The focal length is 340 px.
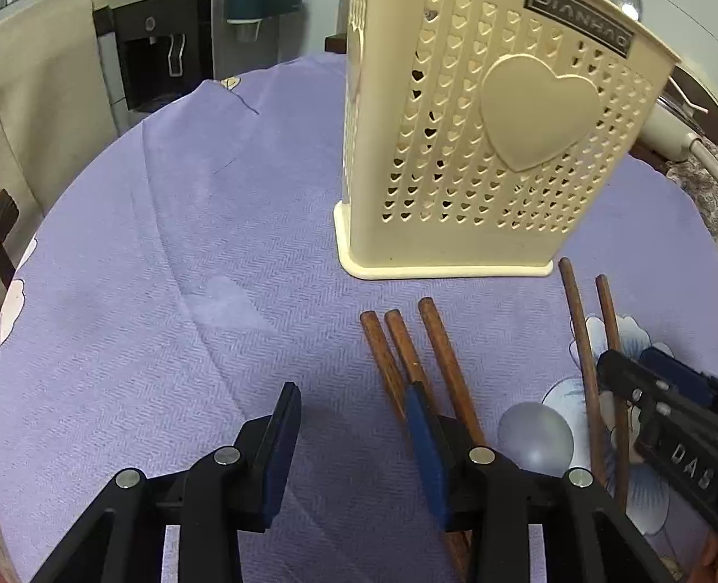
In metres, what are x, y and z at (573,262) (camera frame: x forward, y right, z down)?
(0.201, 0.147, -0.021)

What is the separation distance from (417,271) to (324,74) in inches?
12.59

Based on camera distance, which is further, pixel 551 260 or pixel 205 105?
pixel 205 105

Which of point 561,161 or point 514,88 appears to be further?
point 561,161

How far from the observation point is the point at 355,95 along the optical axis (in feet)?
0.37

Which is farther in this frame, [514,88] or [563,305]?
[563,305]

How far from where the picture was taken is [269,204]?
7.79 inches

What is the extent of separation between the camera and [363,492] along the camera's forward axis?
10.9cm

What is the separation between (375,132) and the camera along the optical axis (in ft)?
0.36

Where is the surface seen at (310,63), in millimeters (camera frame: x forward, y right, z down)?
(372, -62, -299)

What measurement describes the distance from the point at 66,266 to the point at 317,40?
2.591ft

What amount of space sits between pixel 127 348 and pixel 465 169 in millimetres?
167

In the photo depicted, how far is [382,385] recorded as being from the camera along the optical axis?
0.14 m

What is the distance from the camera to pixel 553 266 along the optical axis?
195 millimetres

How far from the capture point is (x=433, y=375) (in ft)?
0.47

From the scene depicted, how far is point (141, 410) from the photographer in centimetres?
11.5

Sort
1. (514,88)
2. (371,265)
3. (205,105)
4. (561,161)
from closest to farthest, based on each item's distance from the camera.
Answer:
(514,88), (561,161), (371,265), (205,105)

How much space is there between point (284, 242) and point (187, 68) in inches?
25.98

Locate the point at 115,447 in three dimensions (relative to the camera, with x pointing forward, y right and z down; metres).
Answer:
(0.102, -0.099, 0.063)

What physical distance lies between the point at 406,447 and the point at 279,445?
0.06 meters

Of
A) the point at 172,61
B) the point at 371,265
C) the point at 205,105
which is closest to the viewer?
the point at 371,265

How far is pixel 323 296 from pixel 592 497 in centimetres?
13.6

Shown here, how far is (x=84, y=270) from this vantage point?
0.15 m
